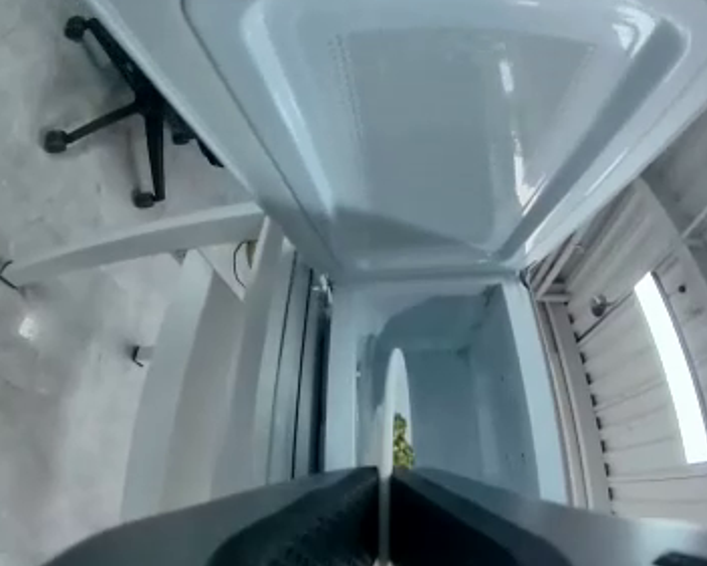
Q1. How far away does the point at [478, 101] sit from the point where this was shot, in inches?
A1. 4.9

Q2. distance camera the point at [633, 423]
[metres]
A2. 1.582

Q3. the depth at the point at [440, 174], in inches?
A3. 7.0

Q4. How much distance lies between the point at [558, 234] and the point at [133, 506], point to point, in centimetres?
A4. 51.6

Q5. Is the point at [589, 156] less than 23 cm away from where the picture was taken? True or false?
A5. true

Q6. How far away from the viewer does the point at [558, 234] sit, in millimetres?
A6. 218

